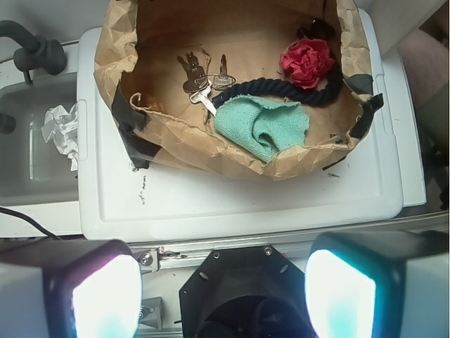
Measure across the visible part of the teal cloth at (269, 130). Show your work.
Real span ≈ 11.2 cm
Opposite edges: (213, 123), (305, 135)
Span in pixels = √((305 − 213)² + (135 − 123)²) = 93 px
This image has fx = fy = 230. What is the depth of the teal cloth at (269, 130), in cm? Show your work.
Distance = focal length × real span ÷ span in pixels = 230 × 11.2 ÷ 93 = 27.7 cm
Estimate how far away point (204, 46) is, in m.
0.304
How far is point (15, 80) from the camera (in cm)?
32.0
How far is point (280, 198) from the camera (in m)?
0.282
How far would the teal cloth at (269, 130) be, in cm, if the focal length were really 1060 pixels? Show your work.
Distance = focal length × real span ÷ span in pixels = 1060 × 11.2 ÷ 93 = 127.7 cm
